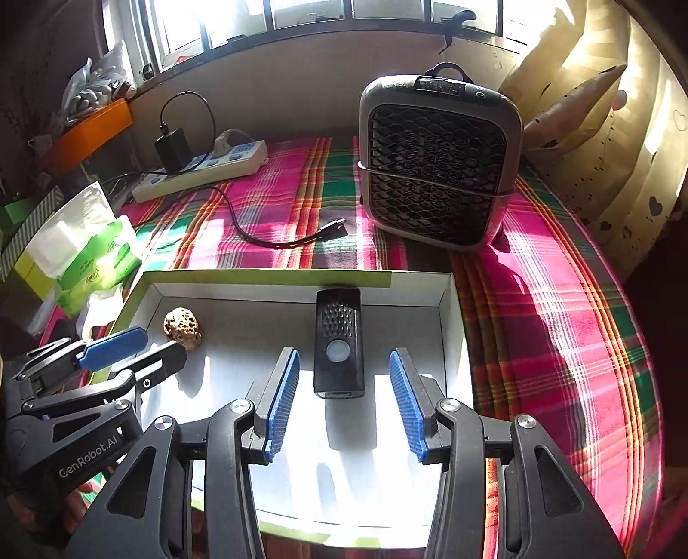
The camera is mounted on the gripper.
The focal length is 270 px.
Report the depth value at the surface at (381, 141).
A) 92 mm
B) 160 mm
B

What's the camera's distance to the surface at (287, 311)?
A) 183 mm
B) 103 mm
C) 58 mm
A

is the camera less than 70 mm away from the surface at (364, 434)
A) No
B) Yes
A

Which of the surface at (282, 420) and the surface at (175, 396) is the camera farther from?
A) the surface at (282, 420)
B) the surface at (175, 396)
B

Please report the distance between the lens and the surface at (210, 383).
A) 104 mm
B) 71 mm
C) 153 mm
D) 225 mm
C

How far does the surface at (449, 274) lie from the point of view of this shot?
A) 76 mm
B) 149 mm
B

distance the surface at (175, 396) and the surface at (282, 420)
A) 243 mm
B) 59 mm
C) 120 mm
C

